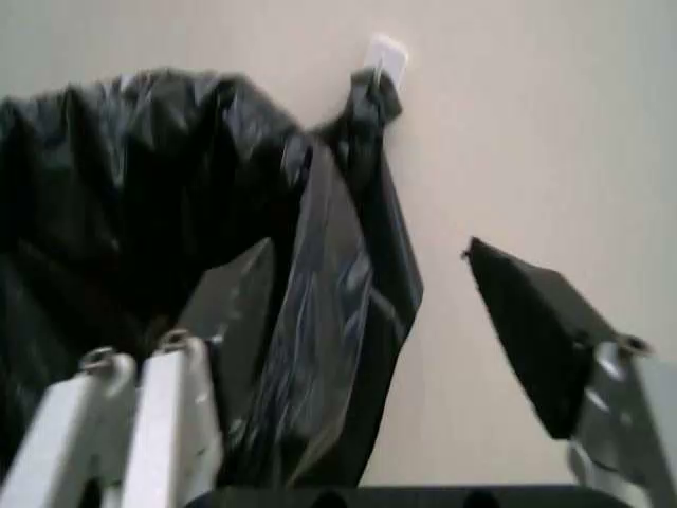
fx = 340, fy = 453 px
Need depth of point [560, 216] from the camera. I need it in inches. Answer: 15.8
how far away is point [284, 78] from the camera in this shot
I need it in inches. Answer: 17.8
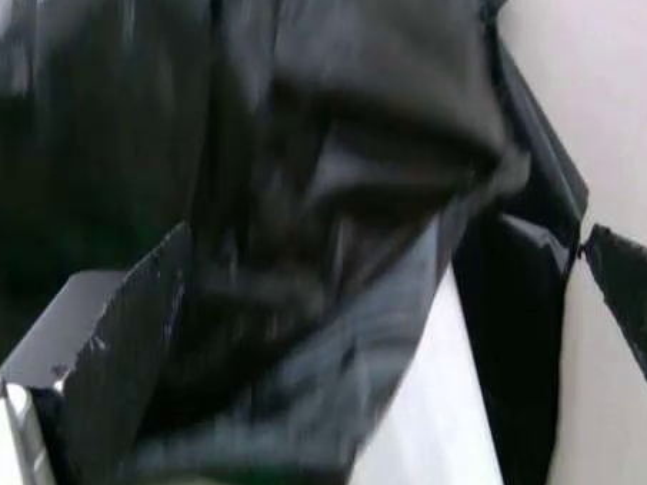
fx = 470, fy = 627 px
Need depth of point [613, 144] from the camera. I need it in inches. Answer: 14.8
how far away is point [646, 190] from the camera in this shot
I need it in inches. Answer: 14.4
